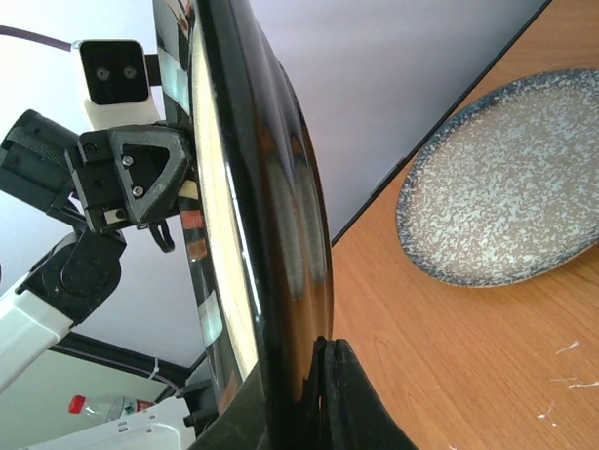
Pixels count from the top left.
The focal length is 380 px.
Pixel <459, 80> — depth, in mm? 624 mm
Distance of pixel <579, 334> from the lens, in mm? 310 mm
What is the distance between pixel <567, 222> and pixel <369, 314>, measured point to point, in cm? 24.9 cm
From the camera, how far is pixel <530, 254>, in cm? 36.2 cm
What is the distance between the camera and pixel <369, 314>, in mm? 501 mm
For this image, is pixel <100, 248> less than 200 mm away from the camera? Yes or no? No
